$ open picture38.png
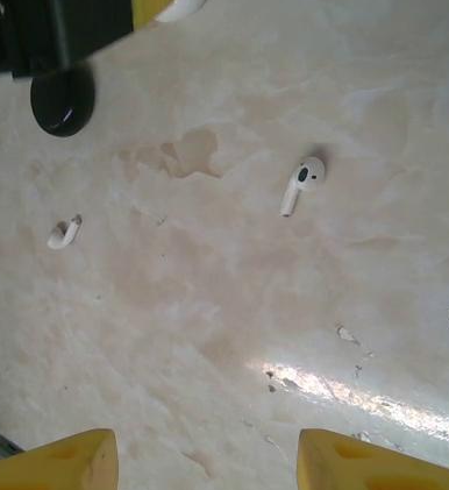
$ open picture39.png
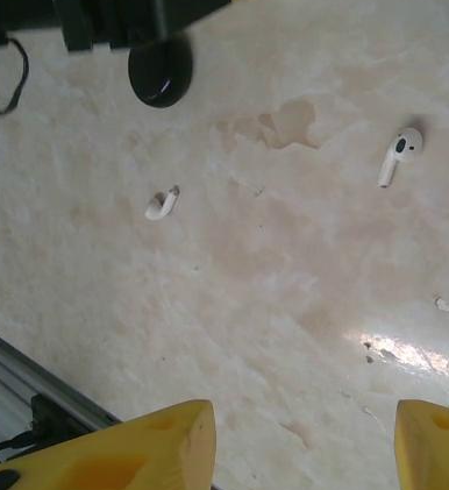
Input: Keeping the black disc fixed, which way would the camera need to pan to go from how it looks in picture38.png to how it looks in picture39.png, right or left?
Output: Left
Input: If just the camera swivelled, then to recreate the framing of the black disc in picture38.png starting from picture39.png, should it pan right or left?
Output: Right
